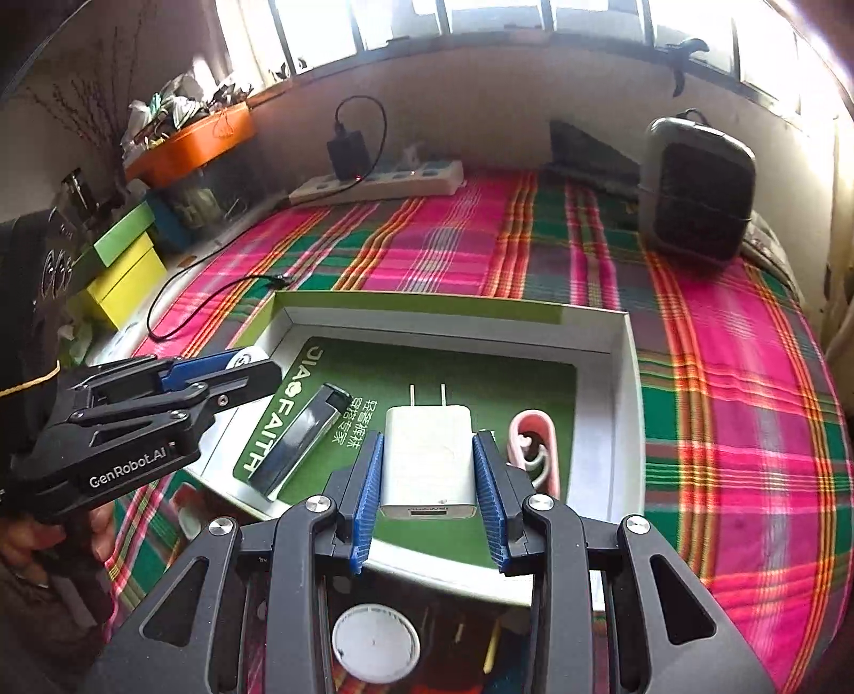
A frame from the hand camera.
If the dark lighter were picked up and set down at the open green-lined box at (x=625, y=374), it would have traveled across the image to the right.
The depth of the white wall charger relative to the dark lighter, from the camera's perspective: closer.
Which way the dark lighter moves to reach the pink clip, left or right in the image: right.
